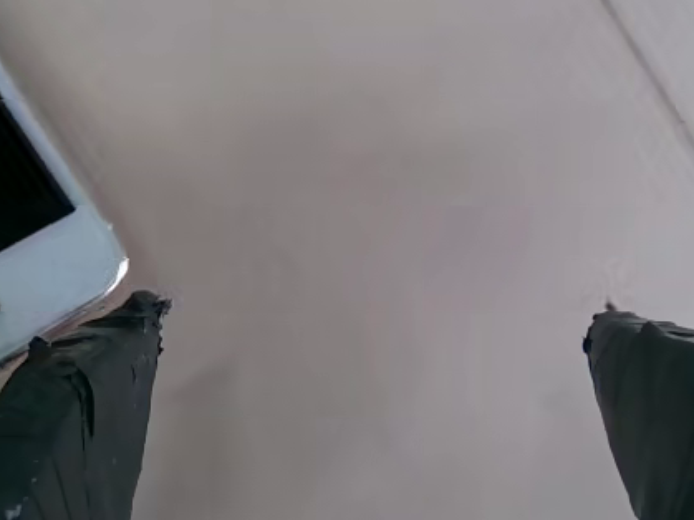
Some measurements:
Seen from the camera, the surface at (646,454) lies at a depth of 8 cm.
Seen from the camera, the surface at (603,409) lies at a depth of 10 cm.
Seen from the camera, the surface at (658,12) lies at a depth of 18 cm.
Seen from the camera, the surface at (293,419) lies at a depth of 13 cm.
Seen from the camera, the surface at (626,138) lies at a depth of 18 cm.
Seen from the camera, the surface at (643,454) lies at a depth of 8 cm.
